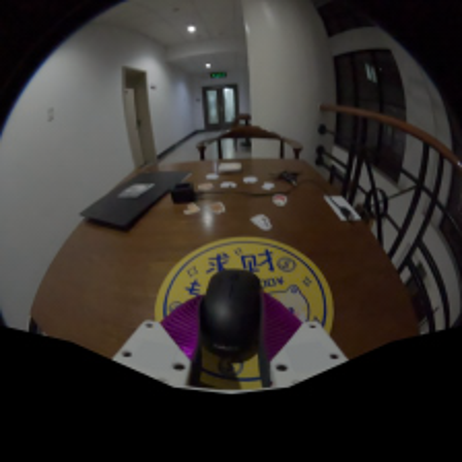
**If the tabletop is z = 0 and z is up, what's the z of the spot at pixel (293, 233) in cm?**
0.0

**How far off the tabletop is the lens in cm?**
19.3

